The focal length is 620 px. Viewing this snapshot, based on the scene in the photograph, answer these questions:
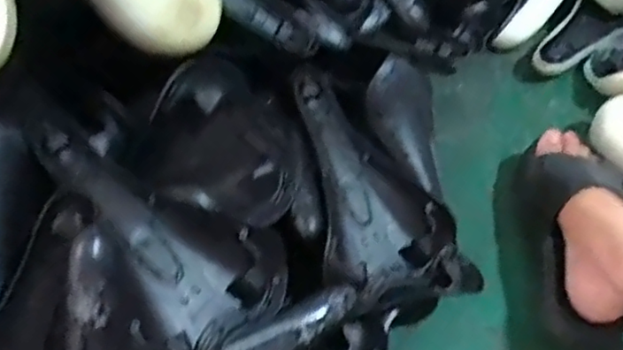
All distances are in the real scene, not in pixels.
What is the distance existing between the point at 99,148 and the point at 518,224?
1.414ft

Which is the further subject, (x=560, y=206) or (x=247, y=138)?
(x=560, y=206)

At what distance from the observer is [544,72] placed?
0.826m

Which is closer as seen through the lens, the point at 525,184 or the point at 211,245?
the point at 211,245

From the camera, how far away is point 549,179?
0.674 m

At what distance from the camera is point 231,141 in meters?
0.588

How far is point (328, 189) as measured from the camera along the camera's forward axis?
0.626 m

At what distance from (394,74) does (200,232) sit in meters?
0.288

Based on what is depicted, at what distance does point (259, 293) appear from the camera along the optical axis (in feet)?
1.759

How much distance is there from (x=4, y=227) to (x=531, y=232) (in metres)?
0.505

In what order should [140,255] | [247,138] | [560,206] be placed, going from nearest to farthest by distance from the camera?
[140,255] < [247,138] < [560,206]

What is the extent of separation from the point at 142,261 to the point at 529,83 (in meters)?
0.579

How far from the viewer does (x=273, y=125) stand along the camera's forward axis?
1.981 feet

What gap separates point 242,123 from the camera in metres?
0.570

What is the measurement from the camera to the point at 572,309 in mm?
639

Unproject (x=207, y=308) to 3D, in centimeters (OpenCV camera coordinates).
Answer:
(-8.7, 11.2, 52.0)

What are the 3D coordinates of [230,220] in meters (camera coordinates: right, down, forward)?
(-0.070, 0.039, 0.539)

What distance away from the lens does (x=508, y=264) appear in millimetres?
660

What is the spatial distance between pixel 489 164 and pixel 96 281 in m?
0.512

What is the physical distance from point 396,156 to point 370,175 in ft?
0.195

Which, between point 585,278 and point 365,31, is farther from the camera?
point 365,31

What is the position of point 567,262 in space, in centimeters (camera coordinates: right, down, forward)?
(26.0, 8.8, 63.3)

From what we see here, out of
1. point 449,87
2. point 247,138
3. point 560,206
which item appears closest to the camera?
point 247,138
